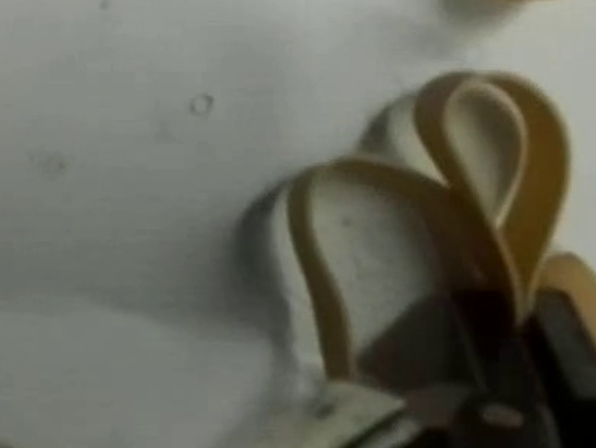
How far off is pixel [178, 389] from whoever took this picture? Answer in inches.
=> 6.9 inches
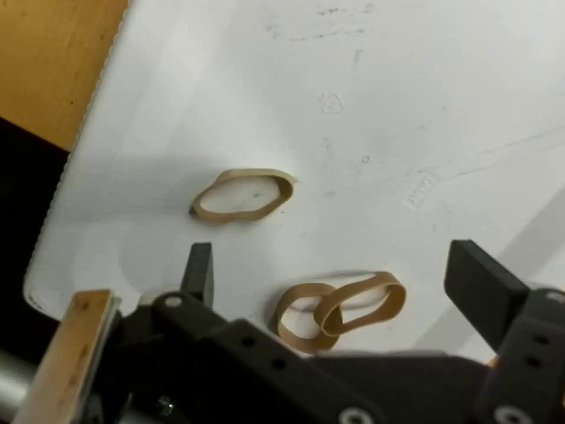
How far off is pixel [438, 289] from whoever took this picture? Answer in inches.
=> 9.8 inches
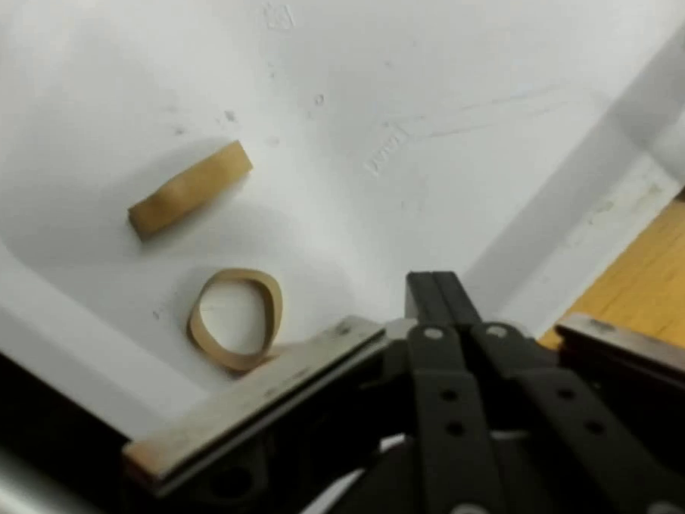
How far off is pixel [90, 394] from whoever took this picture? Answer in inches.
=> 10.2 inches
